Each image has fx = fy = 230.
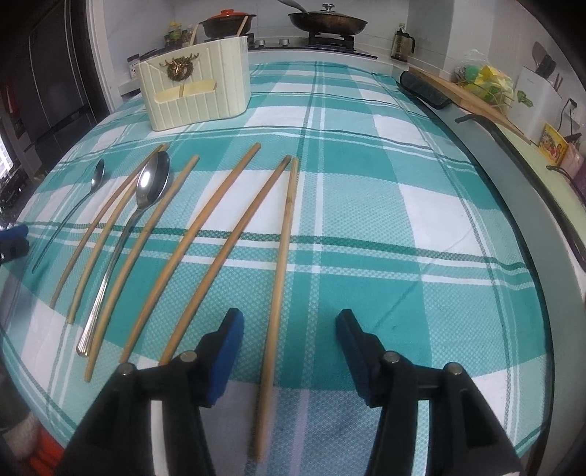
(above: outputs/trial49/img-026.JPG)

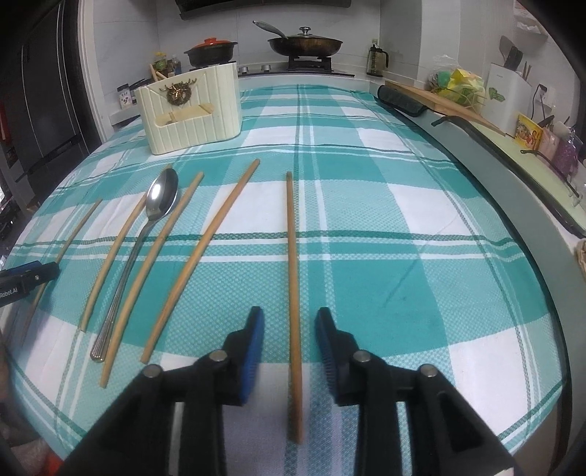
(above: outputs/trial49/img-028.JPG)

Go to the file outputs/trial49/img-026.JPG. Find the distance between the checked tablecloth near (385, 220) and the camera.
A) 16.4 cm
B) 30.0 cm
A
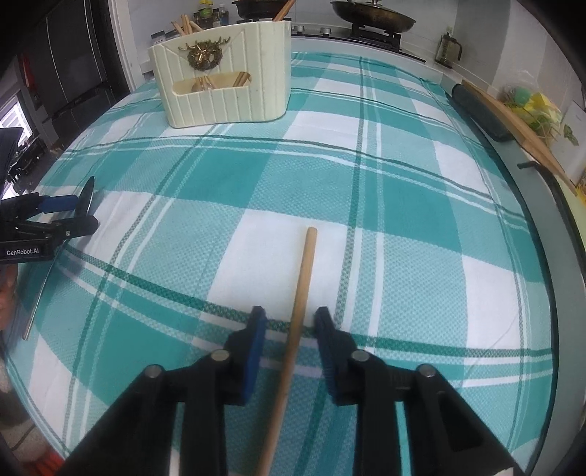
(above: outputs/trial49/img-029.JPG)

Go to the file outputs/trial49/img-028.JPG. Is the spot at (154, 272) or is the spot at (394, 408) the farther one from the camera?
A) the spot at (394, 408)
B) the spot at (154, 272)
B
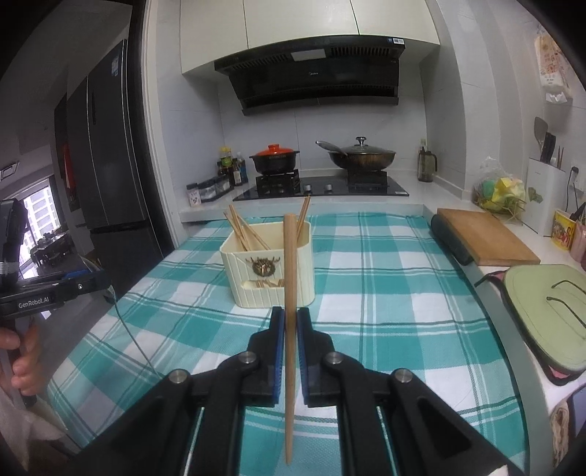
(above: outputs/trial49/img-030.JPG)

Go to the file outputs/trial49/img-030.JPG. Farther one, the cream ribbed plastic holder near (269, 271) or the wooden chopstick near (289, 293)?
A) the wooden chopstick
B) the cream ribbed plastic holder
B
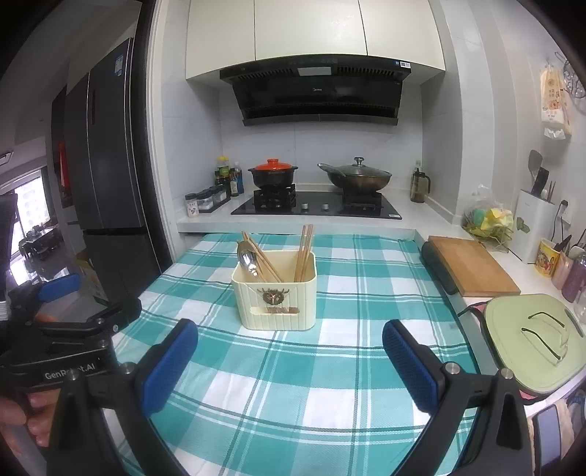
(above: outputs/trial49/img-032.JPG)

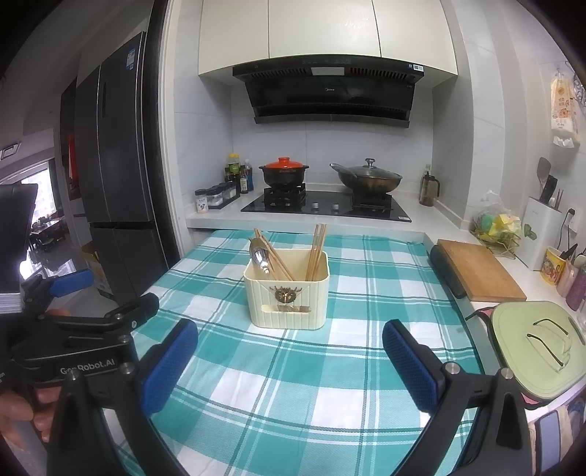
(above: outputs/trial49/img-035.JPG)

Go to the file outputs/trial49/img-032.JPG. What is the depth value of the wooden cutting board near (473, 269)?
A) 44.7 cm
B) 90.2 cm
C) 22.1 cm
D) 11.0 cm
A
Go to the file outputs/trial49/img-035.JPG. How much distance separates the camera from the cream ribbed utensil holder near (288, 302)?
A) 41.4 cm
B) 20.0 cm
A
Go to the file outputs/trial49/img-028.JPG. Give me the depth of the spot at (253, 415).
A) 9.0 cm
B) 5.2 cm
A
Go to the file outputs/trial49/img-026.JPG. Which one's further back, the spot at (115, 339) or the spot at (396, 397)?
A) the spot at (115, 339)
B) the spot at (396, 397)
A
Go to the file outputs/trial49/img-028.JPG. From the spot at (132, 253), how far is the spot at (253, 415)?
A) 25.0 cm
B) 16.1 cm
B
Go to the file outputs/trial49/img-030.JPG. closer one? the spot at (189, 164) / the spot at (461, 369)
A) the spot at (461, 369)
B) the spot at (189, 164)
A
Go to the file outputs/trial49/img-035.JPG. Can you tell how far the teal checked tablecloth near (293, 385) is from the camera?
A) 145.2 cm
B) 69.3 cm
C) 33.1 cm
C
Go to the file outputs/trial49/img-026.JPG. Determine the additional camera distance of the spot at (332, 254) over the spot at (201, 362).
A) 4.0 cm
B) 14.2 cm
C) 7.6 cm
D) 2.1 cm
C
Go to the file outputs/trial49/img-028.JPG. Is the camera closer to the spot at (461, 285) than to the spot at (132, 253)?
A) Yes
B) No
A
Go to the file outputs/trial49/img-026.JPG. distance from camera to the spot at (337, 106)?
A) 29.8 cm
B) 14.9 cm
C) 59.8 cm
A
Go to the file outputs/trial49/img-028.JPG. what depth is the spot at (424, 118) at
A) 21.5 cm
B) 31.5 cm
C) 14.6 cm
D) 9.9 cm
B
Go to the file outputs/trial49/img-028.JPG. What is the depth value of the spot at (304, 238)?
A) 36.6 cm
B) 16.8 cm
B
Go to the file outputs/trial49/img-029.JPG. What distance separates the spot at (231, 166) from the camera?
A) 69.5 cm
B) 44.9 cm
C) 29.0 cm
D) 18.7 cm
D
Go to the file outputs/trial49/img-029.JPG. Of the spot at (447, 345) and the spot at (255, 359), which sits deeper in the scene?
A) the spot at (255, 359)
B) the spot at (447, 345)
B
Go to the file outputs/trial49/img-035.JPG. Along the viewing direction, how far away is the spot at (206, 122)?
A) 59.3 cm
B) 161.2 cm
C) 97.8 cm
C
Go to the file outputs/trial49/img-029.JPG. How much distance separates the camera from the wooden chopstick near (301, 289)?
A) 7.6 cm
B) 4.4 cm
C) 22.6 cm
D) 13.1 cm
D
